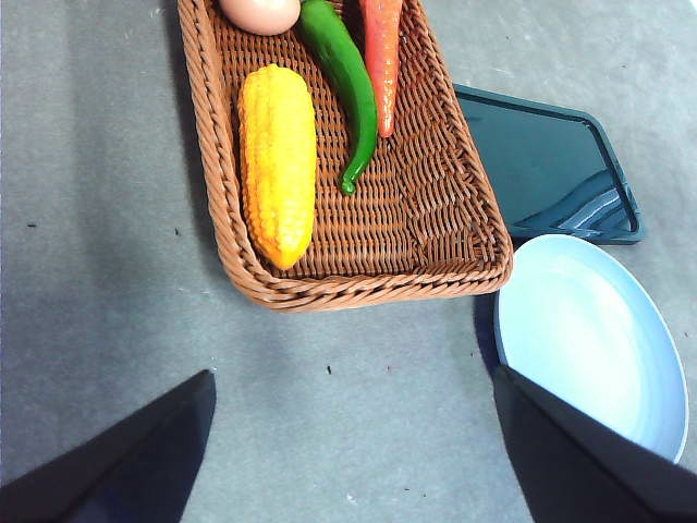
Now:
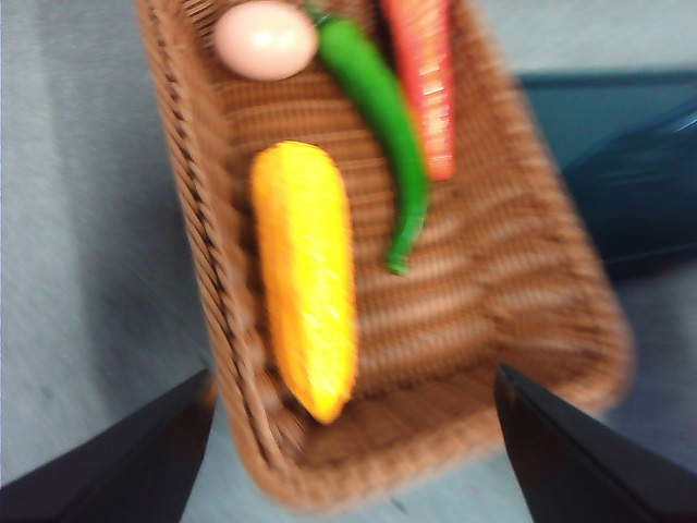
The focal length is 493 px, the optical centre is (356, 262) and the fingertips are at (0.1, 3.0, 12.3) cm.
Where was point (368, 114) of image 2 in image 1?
[333, 73]
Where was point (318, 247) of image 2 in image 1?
[294, 138]
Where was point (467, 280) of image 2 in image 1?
[398, 213]
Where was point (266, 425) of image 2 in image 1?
[247, 241]
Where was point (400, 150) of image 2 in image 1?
[356, 103]
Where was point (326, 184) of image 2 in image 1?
[304, 98]
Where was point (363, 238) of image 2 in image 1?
[322, 166]
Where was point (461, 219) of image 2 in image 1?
[397, 168]
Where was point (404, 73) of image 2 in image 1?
[366, 47]
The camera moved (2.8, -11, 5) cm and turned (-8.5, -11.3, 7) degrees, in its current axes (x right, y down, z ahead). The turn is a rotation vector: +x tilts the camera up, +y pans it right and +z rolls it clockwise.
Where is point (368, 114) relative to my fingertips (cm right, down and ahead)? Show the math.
In image 1: (333, 73)
Lens distortion: small
Without the rotation = (333, 73) rotated by (8.5, 11.3, -7) degrees = (403, -20)
Shift in y = -20 - 114 = -134 px
Pixels from centre = -20 - 262 = -282 px
Depth = (focal length * move down - pixels from centre * move ahead) / shift = (493 * (-11) - (-282) * 5) / (-134) = (-5423 - (-1410)) / (-134) = -4013 / (-134) = 29.9 cm
Right of the camera = (x - centre x) * depth / focal length = (368 - 356) * 29.9 / 493 = 0.7 cm
Down from the camera = (y - centre y) * depth / focal length = (114 - 262) * 29.9 / 493 = -9.0 cm
From the fingertips = (right, down, depth) - fingertips = (0.7, -9.0, 29.9) - (0.1, 3.0, 12.3) = (0.6, -12.0, 17.6) cm
Is that point where the fingertips would close? no
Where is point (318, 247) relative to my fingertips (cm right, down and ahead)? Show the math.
In image 1: (294, 138)
Lens distortion: small
Without the rotation = (294, 138) rotated by (8.5, 11.3, -7) degrees = (371, 61)
Shift in y = 61 - 247 = -186 px
Pixels from centre = 61 - 262 = -201 px
Depth = (focal length * move down - pixels from centre * move ahead) / shift = (493 * (-11) - (-201) * 5) / (-186) = (-5423 - (-1005)) / (-186) = -4418 / (-186) = 23.8 cm
Right of the camera = (x - centre x) * depth / focal length = (318 - 356) * 23.8 / 493 = -1.8 cm
Down from the camera = (y - centre y) * depth / focal length = (247 - 262) * 23.8 / 493 = -0.7 cm
From the fingertips = (right, down, depth) - fingertips = (-1.8, -0.7, 23.8) - (0.1, 3.0, 12.3) = (-1.9, -3.7, 11.5) cm
Is that point where the fingertips would close? no
